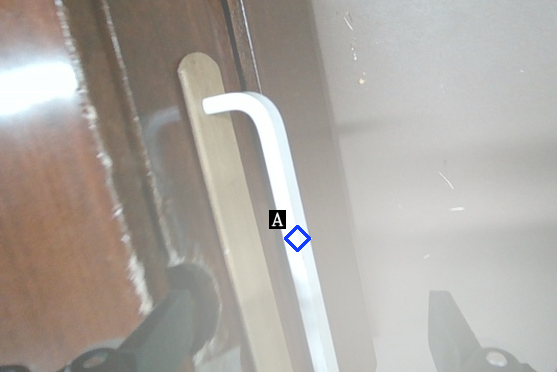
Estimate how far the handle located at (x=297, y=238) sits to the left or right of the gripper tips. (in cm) 0.7 to the left
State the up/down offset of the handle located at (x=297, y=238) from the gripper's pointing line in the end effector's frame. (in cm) 2.1 up
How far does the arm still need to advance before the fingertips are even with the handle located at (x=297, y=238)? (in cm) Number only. 1.5
